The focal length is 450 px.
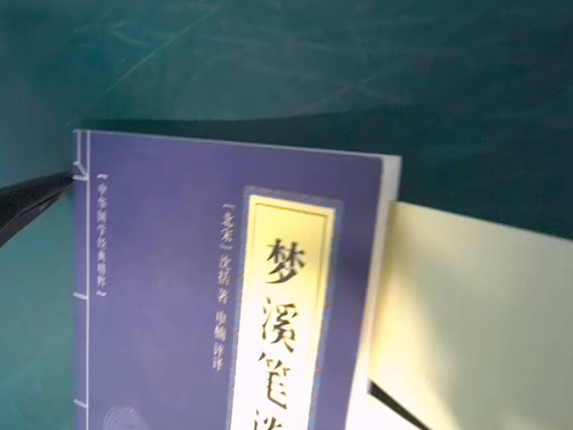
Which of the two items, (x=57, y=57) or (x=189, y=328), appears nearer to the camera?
(x=189, y=328)

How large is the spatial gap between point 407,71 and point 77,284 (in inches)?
5.96

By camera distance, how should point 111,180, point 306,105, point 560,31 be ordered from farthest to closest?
point 111,180 → point 306,105 → point 560,31

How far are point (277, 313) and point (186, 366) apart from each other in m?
0.04

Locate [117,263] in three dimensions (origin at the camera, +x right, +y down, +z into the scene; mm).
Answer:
(-69, 18, 173)

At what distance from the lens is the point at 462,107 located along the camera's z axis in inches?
5.42

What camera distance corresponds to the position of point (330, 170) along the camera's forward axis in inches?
5.41

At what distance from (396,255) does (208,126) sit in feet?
0.25

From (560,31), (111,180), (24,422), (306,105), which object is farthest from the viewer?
(24,422)

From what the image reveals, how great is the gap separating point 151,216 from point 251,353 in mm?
61

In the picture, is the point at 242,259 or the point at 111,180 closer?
the point at 242,259

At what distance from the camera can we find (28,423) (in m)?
0.21

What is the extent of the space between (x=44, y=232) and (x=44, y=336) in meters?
0.05

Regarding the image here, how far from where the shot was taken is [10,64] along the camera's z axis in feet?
0.64

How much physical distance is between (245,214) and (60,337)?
119mm

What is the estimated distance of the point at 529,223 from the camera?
0.14 meters

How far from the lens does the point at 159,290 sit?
0.17 metres

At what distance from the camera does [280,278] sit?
5.74 inches

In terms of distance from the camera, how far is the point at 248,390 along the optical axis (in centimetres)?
15.3

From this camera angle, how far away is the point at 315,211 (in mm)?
140

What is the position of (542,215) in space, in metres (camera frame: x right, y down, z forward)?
(0.068, 0.001, 0.134)

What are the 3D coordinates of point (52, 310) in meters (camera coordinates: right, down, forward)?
(-0.113, 0.043, 0.198)

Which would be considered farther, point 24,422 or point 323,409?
point 24,422
